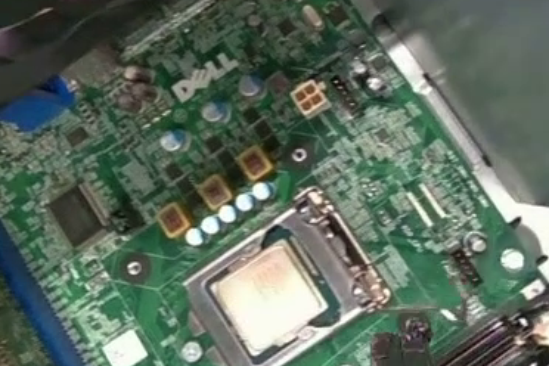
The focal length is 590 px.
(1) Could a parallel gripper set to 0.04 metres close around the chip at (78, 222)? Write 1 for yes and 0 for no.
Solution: 1
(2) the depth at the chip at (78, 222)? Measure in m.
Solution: 0.220 metres.
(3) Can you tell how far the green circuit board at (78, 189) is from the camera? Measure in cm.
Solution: 22.2 centimetres.
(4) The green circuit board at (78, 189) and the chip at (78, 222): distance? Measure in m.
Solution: 0.012 metres.
